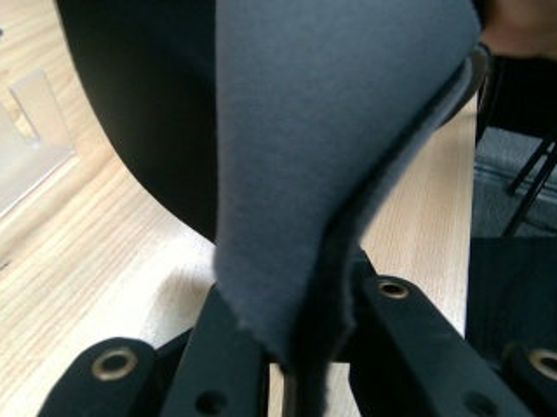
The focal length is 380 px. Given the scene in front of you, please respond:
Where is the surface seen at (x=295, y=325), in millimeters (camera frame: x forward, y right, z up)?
(70, 3, -22)

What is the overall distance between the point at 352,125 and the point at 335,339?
0.128 feet

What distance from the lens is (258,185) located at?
2.49 inches

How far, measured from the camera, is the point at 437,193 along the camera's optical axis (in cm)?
30.8

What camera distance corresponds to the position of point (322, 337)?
0.07m

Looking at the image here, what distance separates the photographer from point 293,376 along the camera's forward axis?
72 mm

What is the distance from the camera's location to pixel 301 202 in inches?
2.53

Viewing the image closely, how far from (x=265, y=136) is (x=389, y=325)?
4.0 centimetres

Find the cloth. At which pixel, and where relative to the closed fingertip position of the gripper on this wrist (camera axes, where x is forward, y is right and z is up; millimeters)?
(305, 157), offset (-51, 2, 16)

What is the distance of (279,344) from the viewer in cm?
6.9

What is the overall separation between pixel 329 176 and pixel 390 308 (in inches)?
1.14

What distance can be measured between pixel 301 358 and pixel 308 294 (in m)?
0.01

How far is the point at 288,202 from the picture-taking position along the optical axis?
0.209ft

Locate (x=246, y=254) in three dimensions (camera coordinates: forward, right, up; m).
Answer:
(0.067, -0.006, -0.008)

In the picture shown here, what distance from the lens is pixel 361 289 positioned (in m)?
0.08
